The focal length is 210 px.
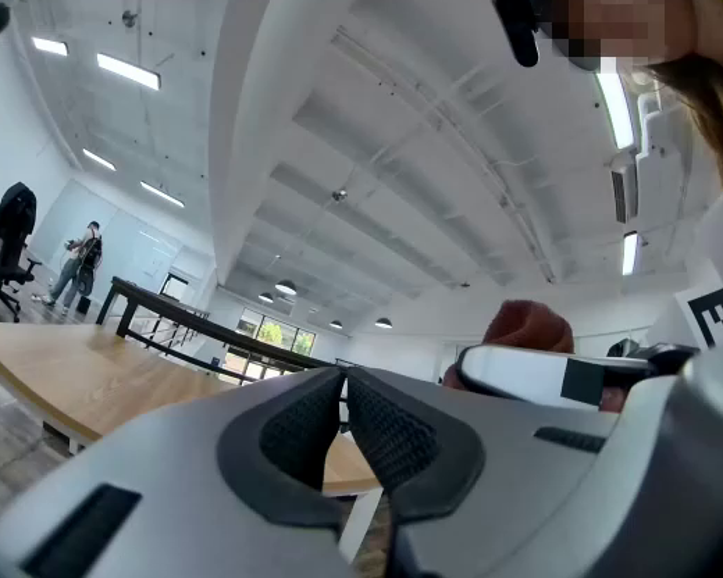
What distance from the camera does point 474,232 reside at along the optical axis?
143.64 inches

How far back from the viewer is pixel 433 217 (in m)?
3.45

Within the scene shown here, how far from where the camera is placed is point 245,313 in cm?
745.4

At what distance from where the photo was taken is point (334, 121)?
226.6 cm

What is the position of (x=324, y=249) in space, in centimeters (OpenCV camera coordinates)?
(-96.7, -104.0, 539.5)

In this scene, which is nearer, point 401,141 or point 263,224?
point 401,141

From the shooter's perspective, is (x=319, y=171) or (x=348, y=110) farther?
(x=319, y=171)

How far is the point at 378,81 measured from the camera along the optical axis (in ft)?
5.13

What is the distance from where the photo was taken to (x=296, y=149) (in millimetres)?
2898

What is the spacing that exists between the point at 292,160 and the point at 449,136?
8.409ft

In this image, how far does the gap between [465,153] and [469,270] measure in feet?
11.21

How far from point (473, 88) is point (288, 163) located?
3.06 metres

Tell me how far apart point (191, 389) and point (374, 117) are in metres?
3.02

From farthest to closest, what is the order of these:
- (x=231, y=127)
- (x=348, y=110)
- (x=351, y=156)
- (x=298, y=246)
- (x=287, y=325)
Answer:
(x=287, y=325) → (x=298, y=246) → (x=351, y=156) → (x=348, y=110) → (x=231, y=127)

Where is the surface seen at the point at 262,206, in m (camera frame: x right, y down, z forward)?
(-2.406, -1.985, 4.518)

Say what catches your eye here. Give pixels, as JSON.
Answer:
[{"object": "cloth", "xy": [530, 327]}]

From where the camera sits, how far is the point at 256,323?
24.991 ft

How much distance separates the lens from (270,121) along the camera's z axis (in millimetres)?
1614
